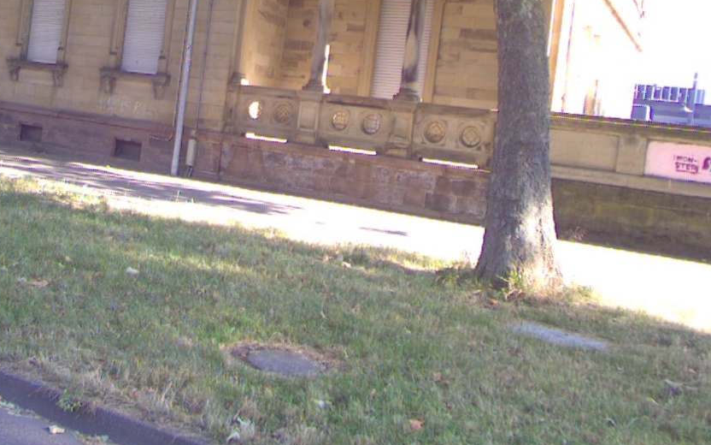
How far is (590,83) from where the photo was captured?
62.7 feet

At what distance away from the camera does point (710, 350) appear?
6826 millimetres

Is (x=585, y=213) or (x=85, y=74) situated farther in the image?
(x=85, y=74)

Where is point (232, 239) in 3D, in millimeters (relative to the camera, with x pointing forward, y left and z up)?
(8750, 1285, -174)

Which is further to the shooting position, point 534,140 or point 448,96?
point 448,96

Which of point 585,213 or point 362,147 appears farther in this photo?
point 362,147

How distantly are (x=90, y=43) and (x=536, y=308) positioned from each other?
11809mm

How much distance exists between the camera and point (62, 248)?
22.9 ft

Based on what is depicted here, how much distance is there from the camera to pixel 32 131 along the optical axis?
1720cm

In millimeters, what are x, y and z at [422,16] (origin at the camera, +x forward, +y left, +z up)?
(13899, -1082, 3225)

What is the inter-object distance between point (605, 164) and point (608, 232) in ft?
3.11

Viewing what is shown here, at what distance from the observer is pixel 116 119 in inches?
630

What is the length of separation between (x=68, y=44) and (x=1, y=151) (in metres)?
2.51

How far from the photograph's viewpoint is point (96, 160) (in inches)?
640

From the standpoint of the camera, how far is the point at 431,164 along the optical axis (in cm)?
1373

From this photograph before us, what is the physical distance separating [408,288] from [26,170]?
8.06 m

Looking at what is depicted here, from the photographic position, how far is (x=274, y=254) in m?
8.21

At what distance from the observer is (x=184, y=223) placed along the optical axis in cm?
943

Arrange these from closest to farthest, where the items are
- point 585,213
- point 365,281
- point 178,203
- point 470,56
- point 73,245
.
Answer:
point 73,245 → point 365,281 → point 178,203 → point 585,213 → point 470,56

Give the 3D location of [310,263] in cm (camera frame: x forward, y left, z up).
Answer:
(816, 44, -37)

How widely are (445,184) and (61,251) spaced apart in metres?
7.88

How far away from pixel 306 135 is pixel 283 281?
7619 millimetres

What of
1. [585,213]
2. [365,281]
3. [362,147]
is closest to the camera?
[365,281]
